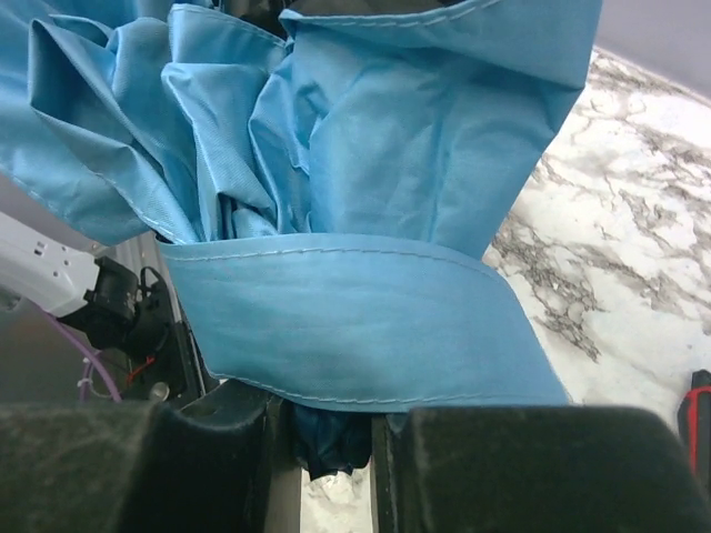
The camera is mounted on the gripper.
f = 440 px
estimated depth of the spot at pixel (321, 308) (mm): 84
the spot at pixel (460, 114) distance to camera (mm): 107
depth at the spot at pixel (260, 315) (mm): 87
the spot at pixel (680, 149) camera range (mm): 522
